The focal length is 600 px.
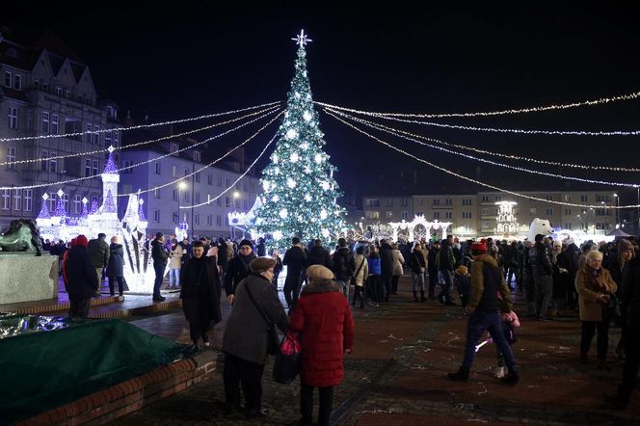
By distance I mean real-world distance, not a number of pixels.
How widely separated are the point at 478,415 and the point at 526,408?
71cm

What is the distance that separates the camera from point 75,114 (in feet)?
173

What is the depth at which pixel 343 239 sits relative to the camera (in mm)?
15641

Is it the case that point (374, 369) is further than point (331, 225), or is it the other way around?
point (331, 225)

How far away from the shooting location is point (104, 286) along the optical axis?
21000mm

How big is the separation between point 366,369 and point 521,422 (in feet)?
9.38

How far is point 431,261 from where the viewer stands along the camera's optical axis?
741 inches

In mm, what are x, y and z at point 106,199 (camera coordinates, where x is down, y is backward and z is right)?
(-480, -21938, -7871)

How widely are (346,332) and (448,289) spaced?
39.6 ft

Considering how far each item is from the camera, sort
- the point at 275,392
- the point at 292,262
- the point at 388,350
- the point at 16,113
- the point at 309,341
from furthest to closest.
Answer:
the point at 16,113
the point at 292,262
the point at 388,350
the point at 275,392
the point at 309,341

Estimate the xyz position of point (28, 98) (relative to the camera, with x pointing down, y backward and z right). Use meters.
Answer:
(-9.26, -48.22, -23.63)

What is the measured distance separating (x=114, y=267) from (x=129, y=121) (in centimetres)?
4831

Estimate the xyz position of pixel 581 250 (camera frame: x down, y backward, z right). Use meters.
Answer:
(1.08, -17.25, 7.59)

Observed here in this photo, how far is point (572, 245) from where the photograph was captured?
1652 cm

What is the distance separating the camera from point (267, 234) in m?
28.4

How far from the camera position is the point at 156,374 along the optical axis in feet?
22.6

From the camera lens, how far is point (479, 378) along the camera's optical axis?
813 cm

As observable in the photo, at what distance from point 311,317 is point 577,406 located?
352cm

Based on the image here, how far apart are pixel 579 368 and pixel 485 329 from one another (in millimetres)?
2099

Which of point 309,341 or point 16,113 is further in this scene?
point 16,113

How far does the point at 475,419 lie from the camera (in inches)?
245

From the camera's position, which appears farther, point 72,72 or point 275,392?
point 72,72

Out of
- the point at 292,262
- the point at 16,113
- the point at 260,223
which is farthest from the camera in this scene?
the point at 16,113
